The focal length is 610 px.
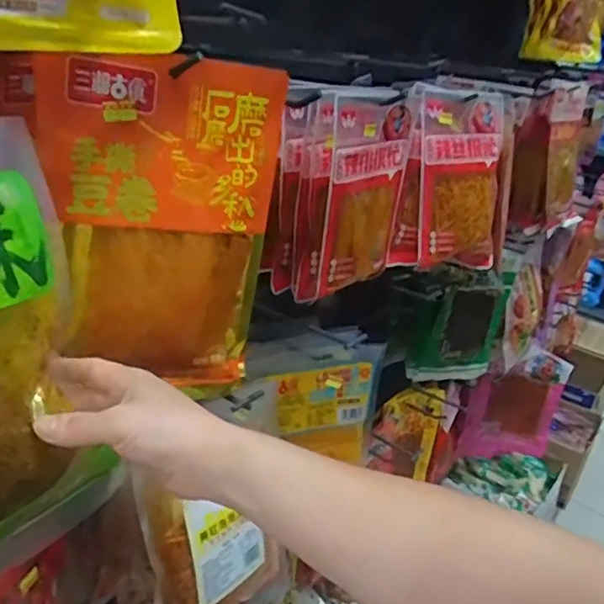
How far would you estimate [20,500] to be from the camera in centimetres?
36.2

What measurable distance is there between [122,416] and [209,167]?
19.6cm

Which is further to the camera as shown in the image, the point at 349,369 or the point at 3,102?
the point at 349,369

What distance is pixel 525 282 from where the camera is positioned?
1213mm

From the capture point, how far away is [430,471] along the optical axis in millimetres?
1301

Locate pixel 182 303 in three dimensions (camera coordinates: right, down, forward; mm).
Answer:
(-92, 1, 474)

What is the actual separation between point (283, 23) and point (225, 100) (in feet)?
3.72

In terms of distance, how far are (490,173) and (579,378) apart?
137.0cm

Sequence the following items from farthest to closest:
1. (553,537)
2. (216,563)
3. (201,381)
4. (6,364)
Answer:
(216,563) → (201,381) → (6,364) → (553,537)

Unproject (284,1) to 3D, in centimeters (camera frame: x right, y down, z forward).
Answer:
(-3.9, -68.4, 139.6)

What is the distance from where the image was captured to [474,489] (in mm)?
1523

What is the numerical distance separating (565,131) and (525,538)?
1043 millimetres

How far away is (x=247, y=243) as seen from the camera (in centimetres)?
48.5

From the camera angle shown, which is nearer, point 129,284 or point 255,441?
point 255,441

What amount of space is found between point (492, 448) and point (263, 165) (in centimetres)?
117.4

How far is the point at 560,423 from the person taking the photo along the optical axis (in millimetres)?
1737

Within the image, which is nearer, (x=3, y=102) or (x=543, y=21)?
(x=3, y=102)

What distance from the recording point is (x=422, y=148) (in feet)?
2.47

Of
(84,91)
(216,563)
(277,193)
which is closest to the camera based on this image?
(84,91)

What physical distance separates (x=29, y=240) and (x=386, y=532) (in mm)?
258

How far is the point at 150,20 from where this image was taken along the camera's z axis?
1.242 feet

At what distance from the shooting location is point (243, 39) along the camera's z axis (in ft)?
5.16

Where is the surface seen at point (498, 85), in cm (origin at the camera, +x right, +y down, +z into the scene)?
(33.1, -36.5, 103.4)
